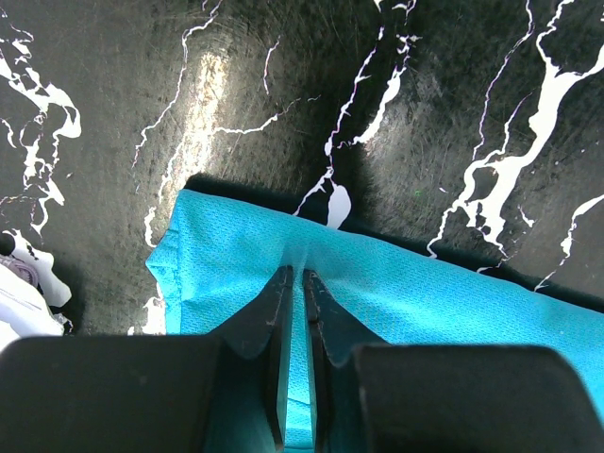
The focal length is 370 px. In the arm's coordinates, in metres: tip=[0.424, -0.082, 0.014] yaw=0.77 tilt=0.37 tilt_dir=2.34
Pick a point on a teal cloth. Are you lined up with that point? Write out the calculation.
Teal cloth: at (223, 245)
Going straight down, the gripper lands at: (298, 272)
Offset right in the image ≈ -0.028 m
Offset up in the image ≈ 0.017 m
Image right, in the arm's axes = (cos(yaw), sin(yaw)) = (cos(0.77), sin(0.77)) = (0.718, 0.696)
Image up, in the arm's axes = (-sin(yaw), cos(yaw)) = (-0.696, 0.718)
Move = offset right × image right + offset up × image up = -0.028 × (0.718, 0.696) + 0.017 × (-0.696, 0.718) = (-0.032, -0.007) m
New position = tip + move = (0.424, -0.082) + (-0.032, -0.007) = (0.392, -0.089) m
Distance to move = √((-0.032)² + (-0.007)²) = 0.033 m
Lined up (within 0.02 m)? 0.033 ≥ 0.02, so no
